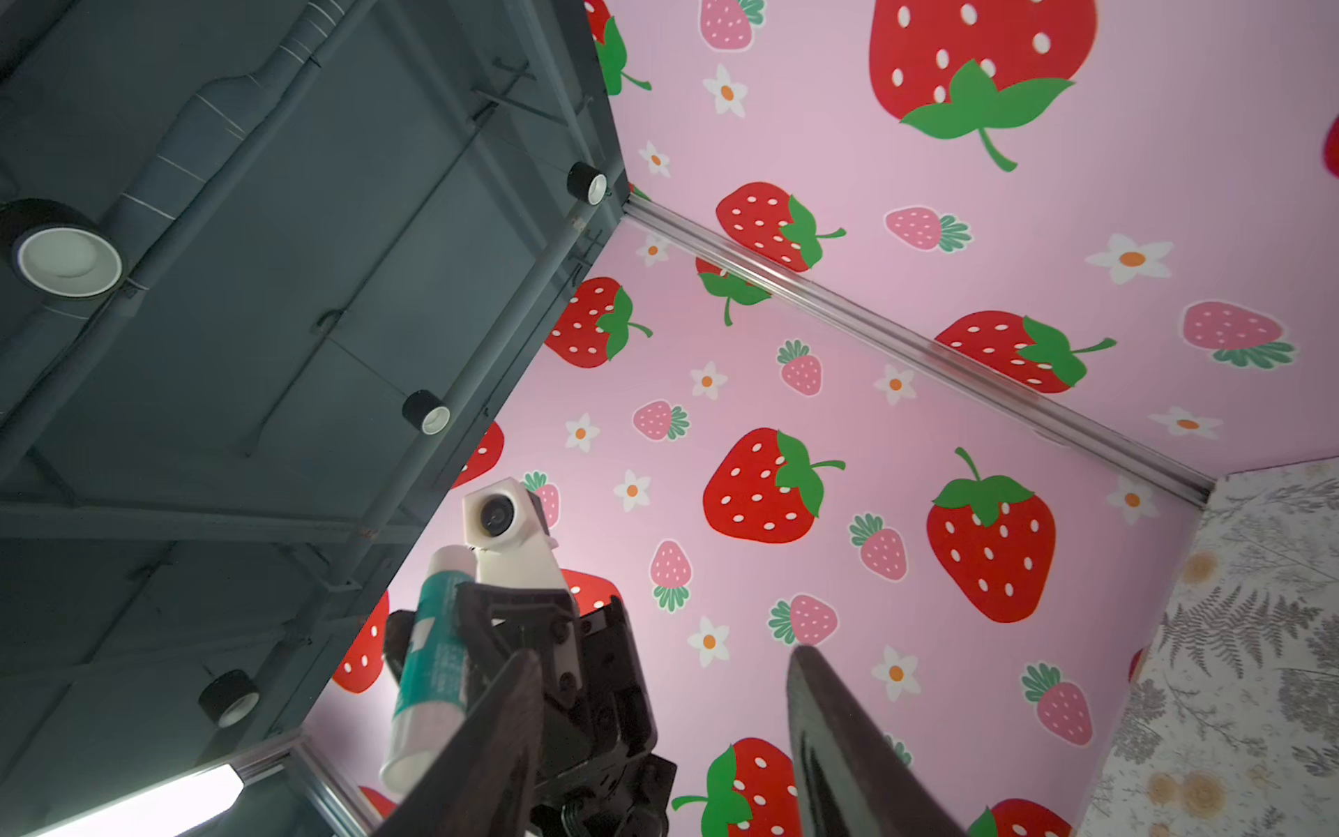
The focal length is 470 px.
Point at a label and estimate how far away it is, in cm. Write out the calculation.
Location: (434, 660)
Edge pixels: (430, 701), (439, 572)
Apparent size = sqrt((439 - 430)^2 + (701 - 572)^2) = 129 px
Actual size: about 4.2 cm
Depth = focal length * actual size / apparent size = 470 * 4.2 / 129 = 15.3 cm
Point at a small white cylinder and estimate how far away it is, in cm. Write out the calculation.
Location: (429, 707)
Edge pixels: (404, 663), (466, 677)
Apparent size = sqrt((466 - 404)^2 + (677 - 663)^2) = 64 px
Actual size: about 1.9 cm
Depth = focal length * actual size / apparent size = 470 * 1.9 / 64 = 14.0 cm
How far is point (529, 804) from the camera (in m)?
0.09
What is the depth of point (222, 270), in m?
2.09
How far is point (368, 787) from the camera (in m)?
0.75
